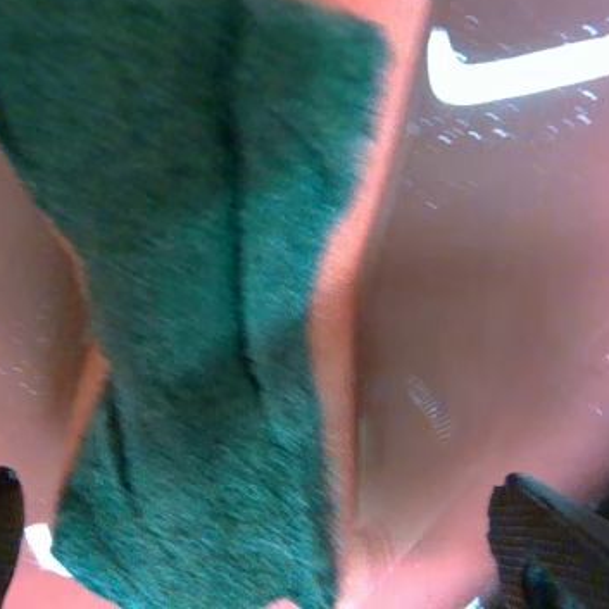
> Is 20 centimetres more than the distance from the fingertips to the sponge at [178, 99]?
Yes.
